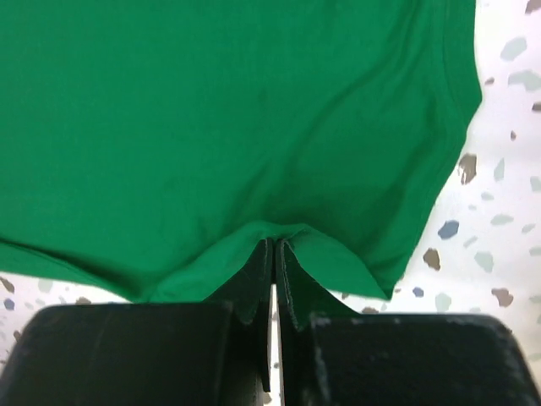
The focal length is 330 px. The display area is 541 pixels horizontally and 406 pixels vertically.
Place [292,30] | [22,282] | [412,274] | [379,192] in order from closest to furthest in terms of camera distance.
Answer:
[292,30], [379,192], [412,274], [22,282]

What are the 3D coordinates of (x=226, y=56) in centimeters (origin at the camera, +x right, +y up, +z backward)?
(-3.4, 10.0, -21.7)

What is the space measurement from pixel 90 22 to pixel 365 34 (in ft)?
0.596

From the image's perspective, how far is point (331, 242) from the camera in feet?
0.810

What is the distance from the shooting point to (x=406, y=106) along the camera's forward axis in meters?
0.211

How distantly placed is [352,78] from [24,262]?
33.1cm

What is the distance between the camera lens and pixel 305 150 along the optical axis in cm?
23.2

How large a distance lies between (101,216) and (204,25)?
0.174 metres

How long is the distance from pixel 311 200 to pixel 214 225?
3.17 inches

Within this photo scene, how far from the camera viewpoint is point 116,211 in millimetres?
274

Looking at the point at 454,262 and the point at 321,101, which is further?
the point at 454,262

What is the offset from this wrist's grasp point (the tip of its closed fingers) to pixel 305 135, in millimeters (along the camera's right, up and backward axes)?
(21, 67, -78)

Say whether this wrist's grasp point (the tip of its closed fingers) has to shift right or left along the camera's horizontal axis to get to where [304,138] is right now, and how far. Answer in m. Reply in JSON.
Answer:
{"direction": "right", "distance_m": 0.020}

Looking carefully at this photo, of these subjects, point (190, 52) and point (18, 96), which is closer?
point (190, 52)

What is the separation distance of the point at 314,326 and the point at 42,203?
32.3 centimetres

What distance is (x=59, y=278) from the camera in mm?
312

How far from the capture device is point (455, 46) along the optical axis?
7.64 inches

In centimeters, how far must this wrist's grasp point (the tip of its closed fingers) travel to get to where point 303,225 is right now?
10.5

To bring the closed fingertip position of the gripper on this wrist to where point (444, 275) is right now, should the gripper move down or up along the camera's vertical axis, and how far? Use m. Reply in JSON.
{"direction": "down", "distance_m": 0.033}

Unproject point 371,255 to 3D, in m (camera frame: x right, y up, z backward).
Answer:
(0.071, -0.035, -0.250)

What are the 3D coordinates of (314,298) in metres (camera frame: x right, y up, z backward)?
(0.009, -0.022, -0.083)

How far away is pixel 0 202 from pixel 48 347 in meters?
0.342

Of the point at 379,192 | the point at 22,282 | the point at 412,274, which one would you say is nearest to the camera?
the point at 379,192

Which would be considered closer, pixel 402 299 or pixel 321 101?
pixel 321 101

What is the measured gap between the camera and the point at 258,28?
208mm

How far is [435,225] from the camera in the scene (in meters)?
0.239

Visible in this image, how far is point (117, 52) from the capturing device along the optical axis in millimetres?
226
